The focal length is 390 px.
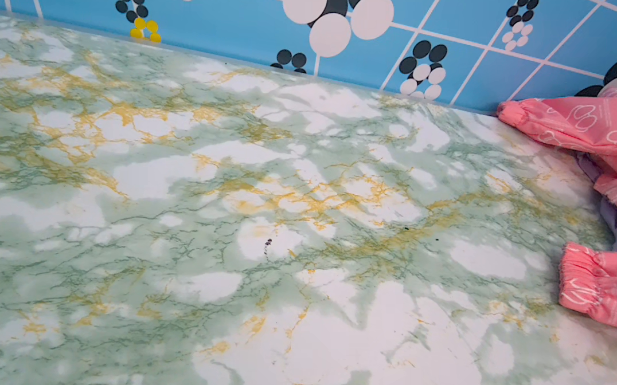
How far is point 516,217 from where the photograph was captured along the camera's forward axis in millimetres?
469

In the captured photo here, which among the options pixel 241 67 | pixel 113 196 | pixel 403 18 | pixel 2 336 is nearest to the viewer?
pixel 2 336

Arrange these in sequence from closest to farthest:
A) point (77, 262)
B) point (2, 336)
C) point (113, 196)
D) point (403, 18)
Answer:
point (2, 336) → point (77, 262) → point (113, 196) → point (403, 18)

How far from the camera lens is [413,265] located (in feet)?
1.223

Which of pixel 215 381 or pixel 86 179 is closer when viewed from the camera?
pixel 215 381

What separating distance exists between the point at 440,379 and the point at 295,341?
4.62 inches

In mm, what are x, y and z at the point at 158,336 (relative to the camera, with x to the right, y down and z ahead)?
(-104, 94, 253)

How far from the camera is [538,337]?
367 millimetres

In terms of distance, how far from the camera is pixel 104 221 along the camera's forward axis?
29.3 cm

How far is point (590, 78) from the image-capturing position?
644 millimetres

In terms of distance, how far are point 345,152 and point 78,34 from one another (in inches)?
13.10

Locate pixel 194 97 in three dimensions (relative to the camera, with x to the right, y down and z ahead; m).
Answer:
(-0.128, -0.099, 0.420)

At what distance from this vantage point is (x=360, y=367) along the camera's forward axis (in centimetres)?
29.2

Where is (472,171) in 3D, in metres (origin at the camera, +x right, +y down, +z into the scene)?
(0.196, -0.023, 0.501)

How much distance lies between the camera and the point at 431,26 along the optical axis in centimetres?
54.7

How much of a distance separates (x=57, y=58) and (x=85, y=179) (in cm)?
16.5

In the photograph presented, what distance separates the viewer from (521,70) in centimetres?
61.7

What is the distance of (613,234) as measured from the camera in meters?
0.507

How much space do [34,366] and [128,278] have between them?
0.078 metres

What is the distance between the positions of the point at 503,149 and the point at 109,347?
0.523m

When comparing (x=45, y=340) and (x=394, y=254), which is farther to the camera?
(x=394, y=254)

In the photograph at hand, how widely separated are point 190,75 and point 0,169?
0.724 feet
